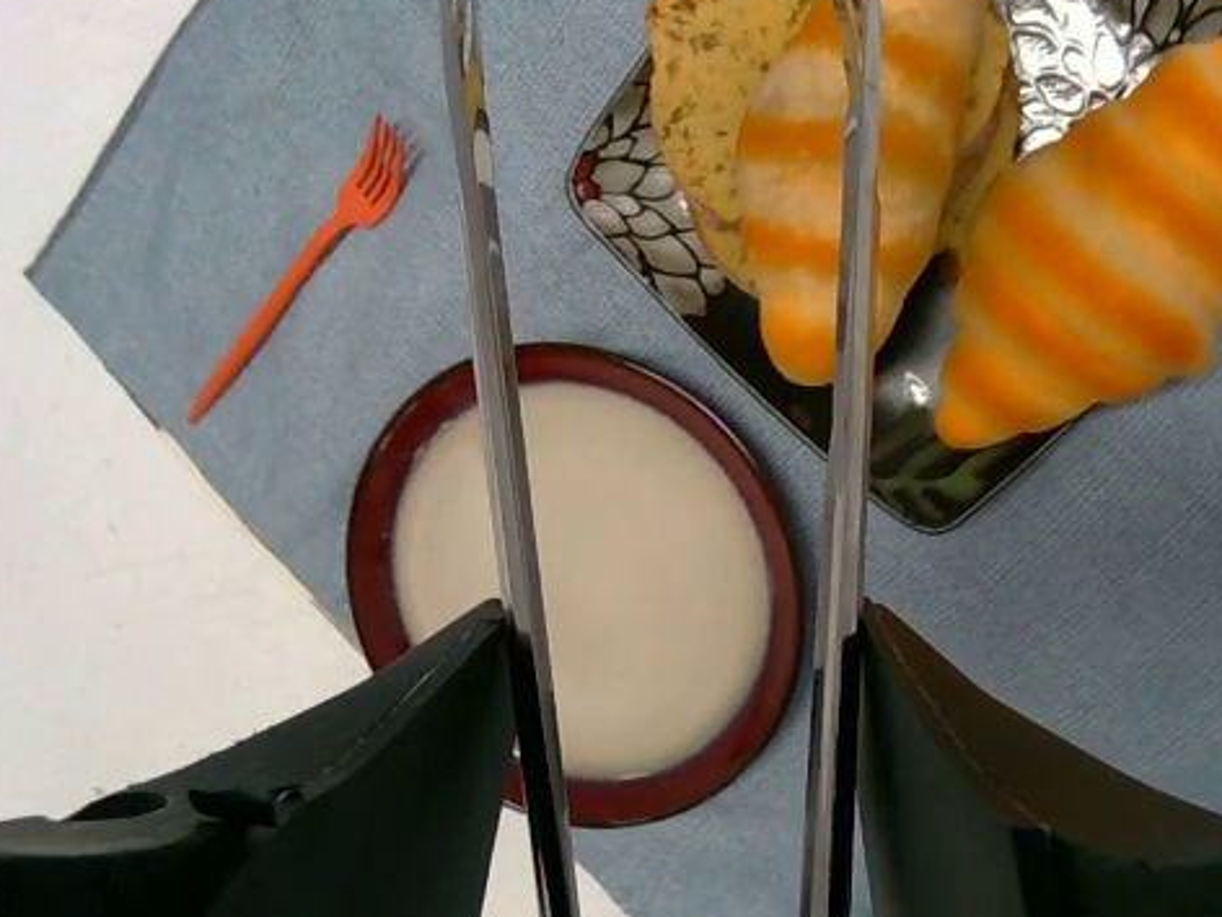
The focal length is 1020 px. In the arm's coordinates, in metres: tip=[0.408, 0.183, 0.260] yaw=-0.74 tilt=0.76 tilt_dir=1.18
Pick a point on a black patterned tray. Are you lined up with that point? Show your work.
Black patterned tray: pixel (935, 488)
Going straight down, the gripper lands at: (912, 450)
Gap right in the picture ≈ 0.009 m
Gap up in the picture ≈ -0.012 m
Picture right, in the arm's axes = (cos(yaw), sin(yaw)) = (cos(-0.74), sin(-0.74)) = (0.738, -0.674)
Picture up, in the arm's axes = (-sin(yaw), cos(yaw)) = (0.674, 0.738)
Move = gap right × picture right + gap up × picture up = 0.009 × (0.738, -0.674) + (-0.012) × (0.674, 0.738) = (-0.001, -0.015) m
Goal = tip + move = (0.408, 0.183) + (-0.001, -0.015) = (0.407, 0.168) m
Distance to move = √((-0.001)² + (-0.015)²) = 0.015 m
Lined up (within 0.02 m)? 0.015 < 0.02, so yes
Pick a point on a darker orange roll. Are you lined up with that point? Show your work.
Darker orange roll: pixel (1114, 218)
Going straight down, the gripper lands at: (912, 450)
Gap right in the picture ≈ 0.061 m
Gap up in the picture ≈ 0.073 m
Picture right, in the arm's axes = (cos(yaw), sin(yaw)) = (cos(-0.74), sin(-0.74)) = (0.738, -0.674)
Picture up, in the arm's axes = (-sin(yaw), cos(yaw)) = (0.674, 0.738)
Move = gap right × picture right + gap up × picture up = 0.061 × (0.738, -0.674) + 0.073 × (0.674, 0.738) = (0.094, 0.013) m
Goal = tip + move = (0.408, 0.183) + (0.094, 0.013) = (0.502, 0.196) m
Distance to move = √(0.094² + 0.013²) = 0.095 m
Lined up (within 0.02 m)? 0.095 ≥ 0.02, so no
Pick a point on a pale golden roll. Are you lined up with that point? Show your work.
Pale golden roll: pixel (793, 164)
Going straight down, the gripper lands at: (912, 450)
Gap right in the picture ≈ -0.024 m
Gap up in the picture ≈ 0.087 m
Picture right, in the arm's axes = (cos(yaw), sin(yaw)) = (cos(-0.74), sin(-0.74)) = (0.738, -0.674)
Picture up, in the arm's axes = (-sin(yaw), cos(yaw)) = (0.674, 0.738)
Move = gap right × picture right + gap up × picture up = -0.024 × (0.738, -0.674) + 0.087 × (0.674, 0.738) = (0.041, 0.080) m
Goal = tip + move = (0.408, 0.183) + (0.041, 0.080) = (0.449, 0.263) m
Distance to move = √(0.041² + 0.080²) = 0.090 m
Lined up (within 0.02 m)? 0.090 ≥ 0.02, so no
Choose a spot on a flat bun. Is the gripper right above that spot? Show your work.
Flat bun: pixel (705, 34)
Going straight down, the gripper lands at: (912, 450)
Gap right in the picture ≈ -0.063 m
Gap up in the picture ≈ 0.132 m
Picture right, in the arm's axes = (cos(yaw), sin(yaw)) = (cos(-0.74), sin(-0.74)) = (0.738, -0.674)
Picture up, in the arm's axes = (-sin(yaw), cos(yaw)) = (0.674, 0.738)
Move = gap right × picture right + gap up × picture up = -0.063 × (0.738, -0.674) + 0.132 × (0.674, 0.738) = (0.042, 0.140) m
Goal = tip + move = (0.408, 0.183) + (0.042, 0.140) = (0.450, 0.323) m
Distance to move = √(0.042² + 0.140²) = 0.146 m
Lined up (within 0.02 m)? 0.146 ≥ 0.02, so no
